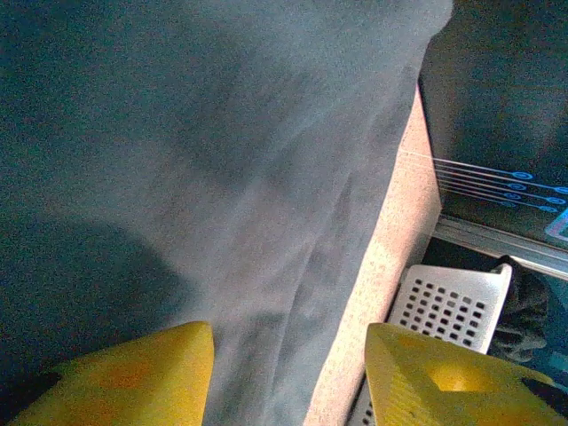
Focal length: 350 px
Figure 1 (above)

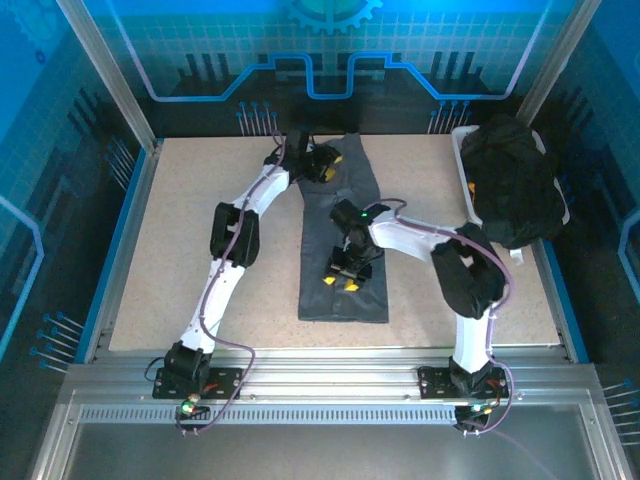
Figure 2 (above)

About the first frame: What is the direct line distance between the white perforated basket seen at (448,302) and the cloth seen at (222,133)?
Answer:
about 14.8 inches
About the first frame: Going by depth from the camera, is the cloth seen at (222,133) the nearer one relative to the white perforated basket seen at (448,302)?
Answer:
yes
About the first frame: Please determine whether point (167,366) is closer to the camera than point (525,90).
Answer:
yes
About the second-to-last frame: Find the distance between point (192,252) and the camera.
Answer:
about 3.9 inches
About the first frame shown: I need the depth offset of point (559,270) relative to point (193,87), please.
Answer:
about 17.2 inches
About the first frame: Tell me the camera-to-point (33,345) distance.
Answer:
about 2.7 inches
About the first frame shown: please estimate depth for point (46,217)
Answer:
about 2.5 inches
